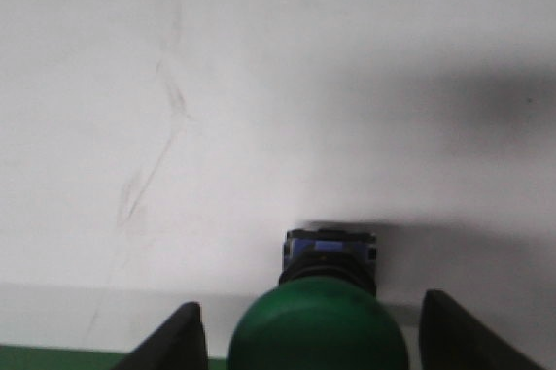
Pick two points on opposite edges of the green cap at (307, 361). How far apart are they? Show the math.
Real size ≈ 3.9 cm
Edges: (227, 361), (408, 361)
Size in the image = 408 - 227 = 181 px
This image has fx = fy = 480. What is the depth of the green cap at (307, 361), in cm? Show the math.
Distance from the camera = focal length × real size / size in the image = 480 × 3.9 / 181 = 10.3 cm
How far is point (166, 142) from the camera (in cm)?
17.7
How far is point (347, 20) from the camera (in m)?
0.168
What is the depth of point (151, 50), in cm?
17.4
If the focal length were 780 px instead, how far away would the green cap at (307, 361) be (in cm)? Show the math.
Distance from the camera = focal length × real size / size in the image = 780 × 3.9 / 181 = 16.8 cm
